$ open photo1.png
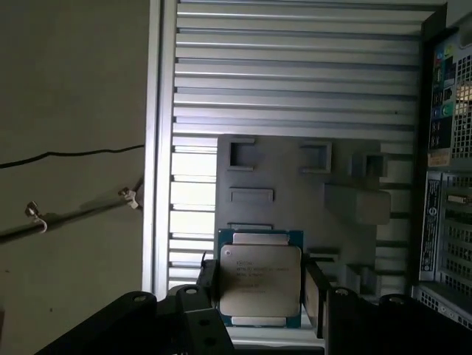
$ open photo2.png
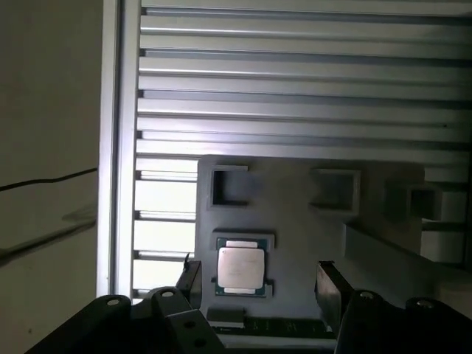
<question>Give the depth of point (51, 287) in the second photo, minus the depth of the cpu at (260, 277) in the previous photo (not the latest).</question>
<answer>98.3 centimeters</answer>
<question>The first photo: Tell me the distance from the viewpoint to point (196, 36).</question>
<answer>39.0 centimeters</answer>
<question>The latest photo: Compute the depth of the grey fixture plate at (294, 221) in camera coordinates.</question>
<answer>27.8 centimeters</answer>
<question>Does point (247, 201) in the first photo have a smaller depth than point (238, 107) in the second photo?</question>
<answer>no</answer>
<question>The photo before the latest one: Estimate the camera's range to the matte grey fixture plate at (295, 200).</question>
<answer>38.9 centimeters</answer>
